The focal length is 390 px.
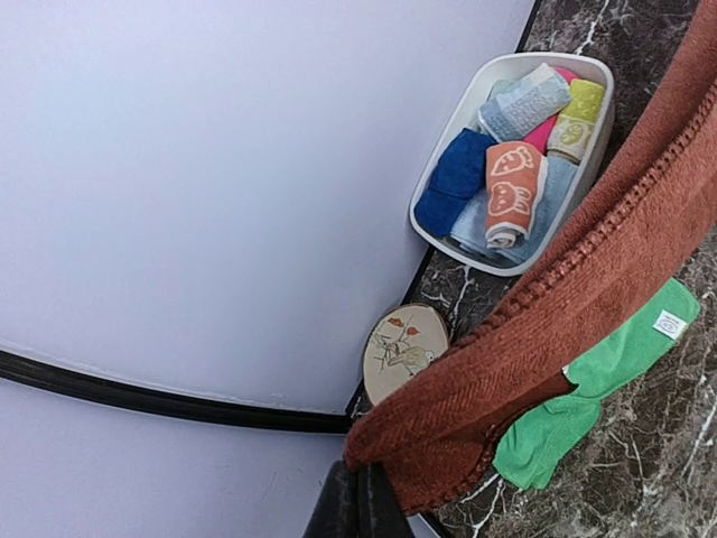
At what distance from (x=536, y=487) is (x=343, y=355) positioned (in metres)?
0.42

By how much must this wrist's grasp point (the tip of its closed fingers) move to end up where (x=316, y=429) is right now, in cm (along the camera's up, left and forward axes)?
(-25.8, 6.6, 61.4)

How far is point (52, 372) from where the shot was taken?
1.419ft

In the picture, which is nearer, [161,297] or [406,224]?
[161,297]

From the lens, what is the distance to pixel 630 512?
0.29 meters

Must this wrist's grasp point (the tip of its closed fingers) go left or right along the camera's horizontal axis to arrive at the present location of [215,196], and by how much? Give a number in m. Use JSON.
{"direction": "left", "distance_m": 0.184}

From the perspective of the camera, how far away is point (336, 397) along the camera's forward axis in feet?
2.44

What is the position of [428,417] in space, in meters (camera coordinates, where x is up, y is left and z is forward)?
(-0.038, -0.020, 0.092)

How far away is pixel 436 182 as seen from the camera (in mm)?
555

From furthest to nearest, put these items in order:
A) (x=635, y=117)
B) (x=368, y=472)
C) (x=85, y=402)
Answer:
(x=85, y=402) → (x=635, y=117) → (x=368, y=472)

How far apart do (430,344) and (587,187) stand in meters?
0.34

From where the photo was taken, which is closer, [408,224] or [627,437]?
[627,437]

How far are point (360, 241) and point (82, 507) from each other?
557mm

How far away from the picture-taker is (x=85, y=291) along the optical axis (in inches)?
17.53

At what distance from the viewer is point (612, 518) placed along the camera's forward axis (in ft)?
1.00

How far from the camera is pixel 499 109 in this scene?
48.0 centimetres

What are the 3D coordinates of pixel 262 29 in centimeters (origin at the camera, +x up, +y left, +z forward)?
(32.4, 11.6, 44.1)

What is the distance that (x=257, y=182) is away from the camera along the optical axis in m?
0.52

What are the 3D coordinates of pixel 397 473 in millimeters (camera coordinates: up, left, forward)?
(-57, -14, 98)

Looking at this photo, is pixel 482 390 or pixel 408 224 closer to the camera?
pixel 482 390

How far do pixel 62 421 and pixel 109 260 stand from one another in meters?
0.24

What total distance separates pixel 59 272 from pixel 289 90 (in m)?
0.41

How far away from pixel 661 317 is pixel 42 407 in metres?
0.81

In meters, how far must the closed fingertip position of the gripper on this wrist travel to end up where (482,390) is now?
0.04

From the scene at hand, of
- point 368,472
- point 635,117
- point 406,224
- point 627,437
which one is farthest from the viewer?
point 406,224

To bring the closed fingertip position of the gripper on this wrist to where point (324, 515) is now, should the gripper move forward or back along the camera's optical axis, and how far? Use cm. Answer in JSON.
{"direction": "back", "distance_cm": 2.8}

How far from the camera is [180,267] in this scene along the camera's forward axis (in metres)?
0.51
